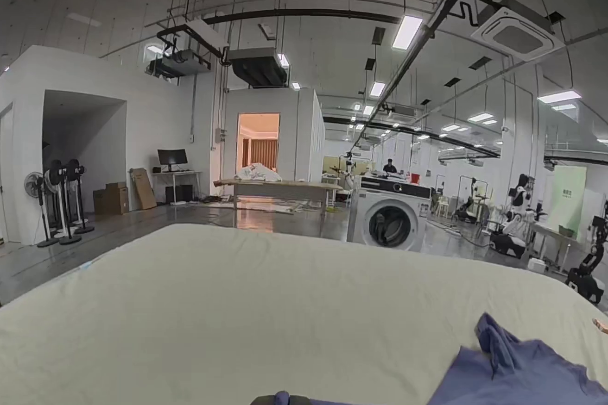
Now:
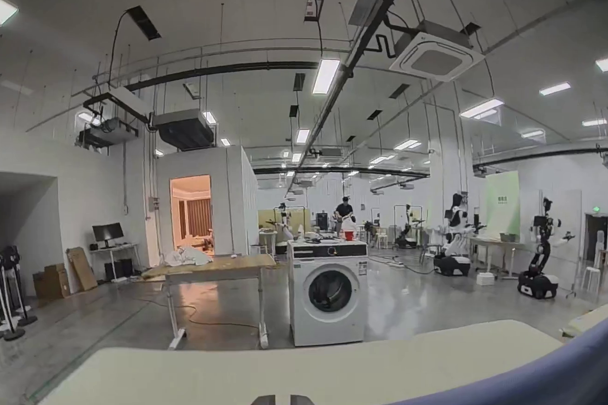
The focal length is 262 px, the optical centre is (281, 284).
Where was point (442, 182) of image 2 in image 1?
[511, 164]
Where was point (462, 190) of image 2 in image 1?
[529, 174]
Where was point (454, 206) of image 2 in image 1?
[519, 186]
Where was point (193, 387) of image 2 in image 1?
[265, 249]
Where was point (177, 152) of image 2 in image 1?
[248, 88]
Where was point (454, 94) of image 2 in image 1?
[534, 77]
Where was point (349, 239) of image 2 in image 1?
[414, 181]
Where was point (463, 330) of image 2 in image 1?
[510, 270]
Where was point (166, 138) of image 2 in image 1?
[238, 73]
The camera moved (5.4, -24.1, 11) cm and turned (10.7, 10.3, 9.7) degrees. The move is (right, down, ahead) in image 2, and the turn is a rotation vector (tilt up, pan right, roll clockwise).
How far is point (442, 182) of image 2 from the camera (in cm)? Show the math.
Match in image 1: (511, 164)
Lens distortion: too large to triangulate
Depth ≈ 571.5 cm
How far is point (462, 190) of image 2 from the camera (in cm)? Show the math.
Match in image 1: (529, 174)
Lens distortion: too large to triangulate
Depth ≈ 563.3 cm
